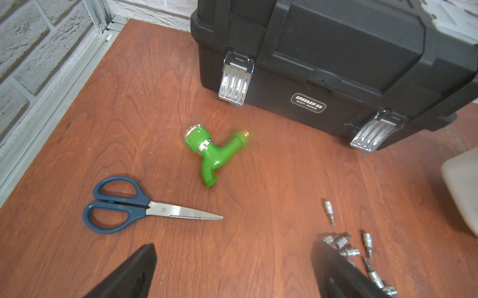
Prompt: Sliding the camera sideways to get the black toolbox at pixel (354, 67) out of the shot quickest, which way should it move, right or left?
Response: left

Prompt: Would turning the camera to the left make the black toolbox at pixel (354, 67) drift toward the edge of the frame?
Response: yes

